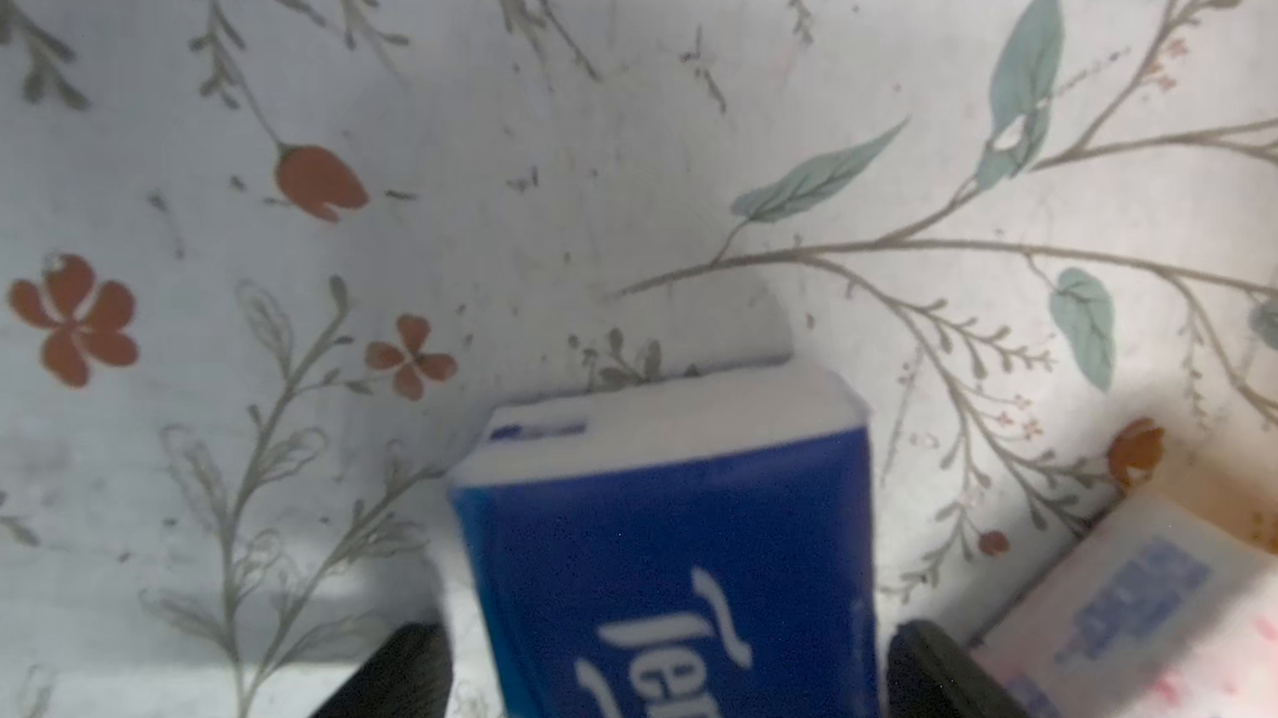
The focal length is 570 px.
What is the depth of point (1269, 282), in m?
0.100
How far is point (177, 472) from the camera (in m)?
0.087
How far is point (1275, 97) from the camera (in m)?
0.092
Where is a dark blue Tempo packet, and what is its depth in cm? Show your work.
Pixel: (663, 514)
Opposite edges: (485, 613), (871, 599)
Apparent size = √((871 - 485)² + (613 - 599)²) = 386 px
Actual size ≈ 4.8 cm
Depth = focal length · actual size / apparent size = 570 · 4.8 / 386 = 7.1 cm
